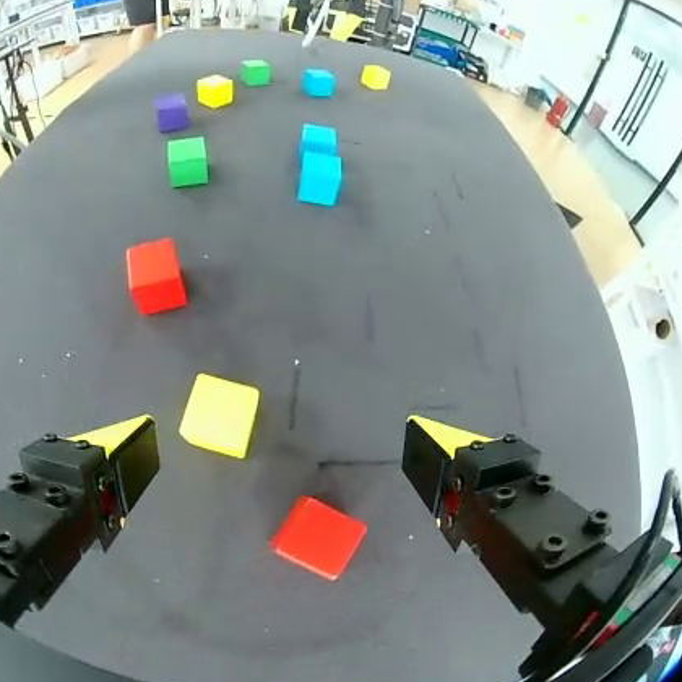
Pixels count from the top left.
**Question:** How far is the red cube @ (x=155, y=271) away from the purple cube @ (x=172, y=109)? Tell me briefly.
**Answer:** It comes to 21.2 cm.

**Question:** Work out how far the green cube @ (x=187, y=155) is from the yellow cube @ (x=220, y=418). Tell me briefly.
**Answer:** Around 19.9 cm.

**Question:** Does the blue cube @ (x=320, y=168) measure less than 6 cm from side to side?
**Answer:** yes

